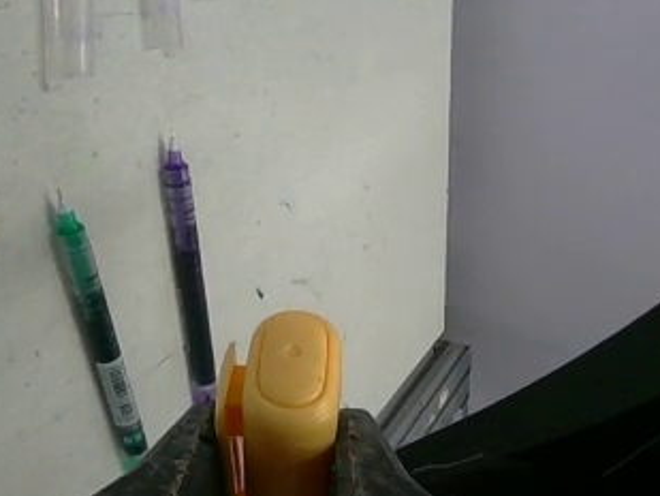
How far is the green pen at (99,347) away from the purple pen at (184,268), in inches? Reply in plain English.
That's roughly 2.2 in.
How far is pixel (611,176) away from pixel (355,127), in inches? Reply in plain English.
That's roughly 9.7 in.
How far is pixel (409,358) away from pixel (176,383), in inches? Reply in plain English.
That's roughly 11.8 in.
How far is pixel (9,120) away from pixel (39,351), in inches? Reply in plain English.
That's roughly 2.9 in.
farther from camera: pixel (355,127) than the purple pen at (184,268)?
yes
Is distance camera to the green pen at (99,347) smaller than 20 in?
yes
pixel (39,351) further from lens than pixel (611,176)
no
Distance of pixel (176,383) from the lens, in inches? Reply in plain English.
Around 13.7 in.
